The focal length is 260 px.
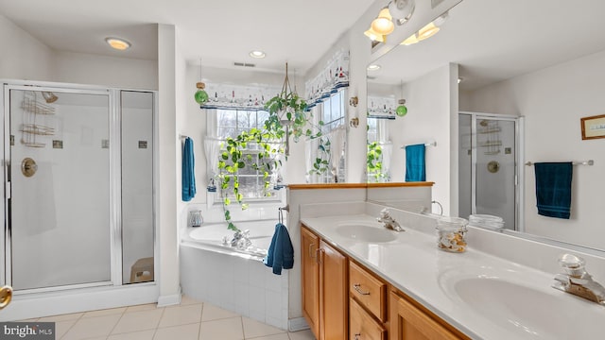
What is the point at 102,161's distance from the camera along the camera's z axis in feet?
8.46

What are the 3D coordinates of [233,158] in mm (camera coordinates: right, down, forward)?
(-891, -154, 3432)

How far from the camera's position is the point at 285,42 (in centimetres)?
281

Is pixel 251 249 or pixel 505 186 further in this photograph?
pixel 251 249

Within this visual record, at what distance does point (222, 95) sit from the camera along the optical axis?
11.4 feet

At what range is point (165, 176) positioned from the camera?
2.50m

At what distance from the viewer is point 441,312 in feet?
2.26

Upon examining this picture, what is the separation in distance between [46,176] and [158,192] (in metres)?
1.05

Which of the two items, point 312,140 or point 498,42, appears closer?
point 498,42

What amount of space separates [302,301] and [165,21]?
271 centimetres

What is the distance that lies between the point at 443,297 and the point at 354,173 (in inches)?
68.4

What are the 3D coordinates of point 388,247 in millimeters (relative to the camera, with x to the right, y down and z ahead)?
(412, 376, 1272)

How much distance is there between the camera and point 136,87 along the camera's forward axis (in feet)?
10.8

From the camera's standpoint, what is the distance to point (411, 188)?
174 centimetres

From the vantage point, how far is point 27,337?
74.8 inches

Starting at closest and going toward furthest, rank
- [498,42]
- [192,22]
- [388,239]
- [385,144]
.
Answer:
1. [498,42]
2. [388,239]
3. [385,144]
4. [192,22]

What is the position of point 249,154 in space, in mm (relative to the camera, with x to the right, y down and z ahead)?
(-739, -216, 3654)

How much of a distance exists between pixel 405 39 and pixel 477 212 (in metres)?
1.21

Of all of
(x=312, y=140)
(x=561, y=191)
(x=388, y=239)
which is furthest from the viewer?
(x=312, y=140)

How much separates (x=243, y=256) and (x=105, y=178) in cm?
159

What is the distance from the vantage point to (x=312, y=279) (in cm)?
178

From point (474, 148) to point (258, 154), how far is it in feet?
9.16

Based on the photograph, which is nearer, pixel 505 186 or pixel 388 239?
pixel 505 186
